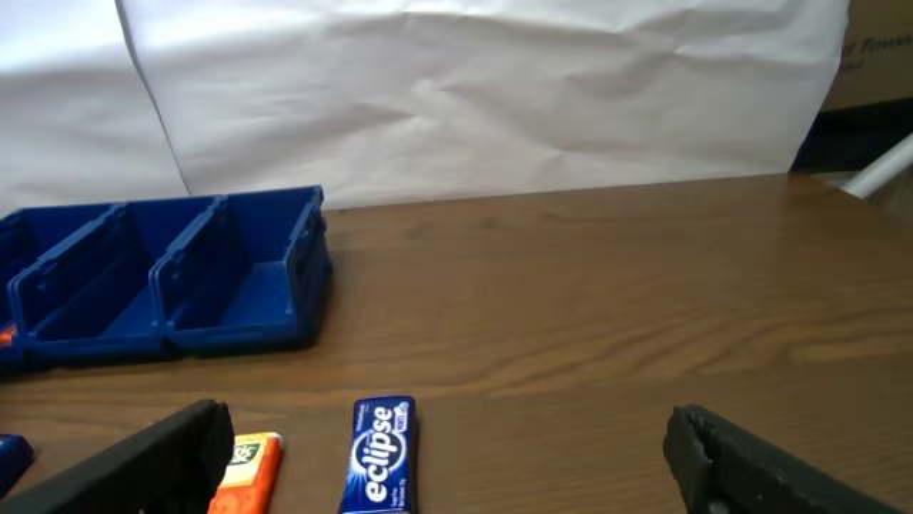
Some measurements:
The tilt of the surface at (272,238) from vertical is 2°.
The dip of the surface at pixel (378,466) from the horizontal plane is 8°.
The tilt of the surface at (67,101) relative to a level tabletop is 86°.
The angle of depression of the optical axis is 30°.
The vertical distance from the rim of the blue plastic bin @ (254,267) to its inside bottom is 7.9 centimetres.
